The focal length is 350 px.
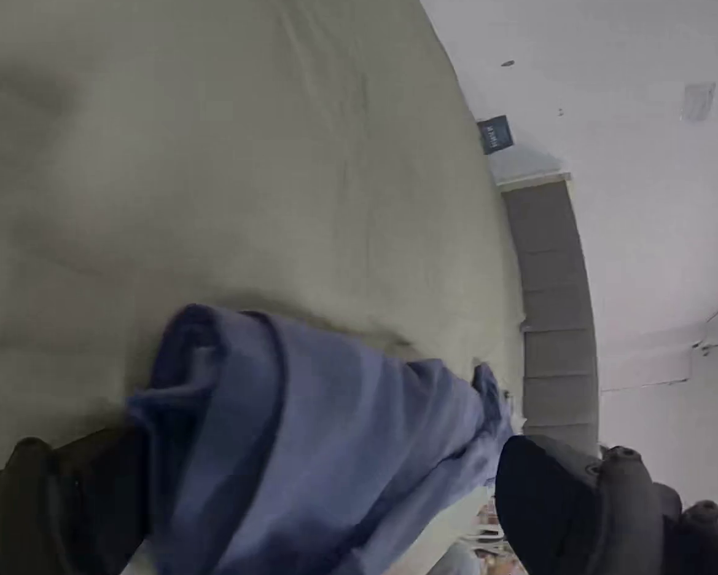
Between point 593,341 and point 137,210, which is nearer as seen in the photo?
point 137,210

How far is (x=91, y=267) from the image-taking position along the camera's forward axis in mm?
77

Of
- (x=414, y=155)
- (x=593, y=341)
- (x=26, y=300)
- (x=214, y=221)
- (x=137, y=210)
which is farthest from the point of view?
(x=593, y=341)

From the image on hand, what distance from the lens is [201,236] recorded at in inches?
4.45

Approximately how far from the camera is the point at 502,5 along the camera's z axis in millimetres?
715

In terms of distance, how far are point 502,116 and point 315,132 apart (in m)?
1.214

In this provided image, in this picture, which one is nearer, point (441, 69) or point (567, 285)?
point (441, 69)

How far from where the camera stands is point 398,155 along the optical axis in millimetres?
304

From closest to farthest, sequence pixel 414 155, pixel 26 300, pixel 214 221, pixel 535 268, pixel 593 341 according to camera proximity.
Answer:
pixel 26 300, pixel 214 221, pixel 414 155, pixel 593 341, pixel 535 268

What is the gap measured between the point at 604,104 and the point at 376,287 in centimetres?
132.5

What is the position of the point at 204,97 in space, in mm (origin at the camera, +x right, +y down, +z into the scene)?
(-61, -76, 116)

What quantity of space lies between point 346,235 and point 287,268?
0.194 ft

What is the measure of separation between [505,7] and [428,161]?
2.589 feet

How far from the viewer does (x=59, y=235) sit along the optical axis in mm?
69

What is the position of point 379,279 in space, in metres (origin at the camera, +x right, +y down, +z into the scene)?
(0.014, -0.005, 0.236)

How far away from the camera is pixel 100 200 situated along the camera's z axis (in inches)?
3.17

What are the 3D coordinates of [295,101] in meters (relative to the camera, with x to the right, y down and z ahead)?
(-0.033, -0.102, 0.171)

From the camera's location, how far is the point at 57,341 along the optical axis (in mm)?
66

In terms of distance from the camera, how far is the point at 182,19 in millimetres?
104

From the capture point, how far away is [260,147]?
0.473 feet

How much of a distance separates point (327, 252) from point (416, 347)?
14.0 cm

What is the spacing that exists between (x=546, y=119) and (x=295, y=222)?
4.357 ft

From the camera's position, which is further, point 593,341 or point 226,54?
point 593,341
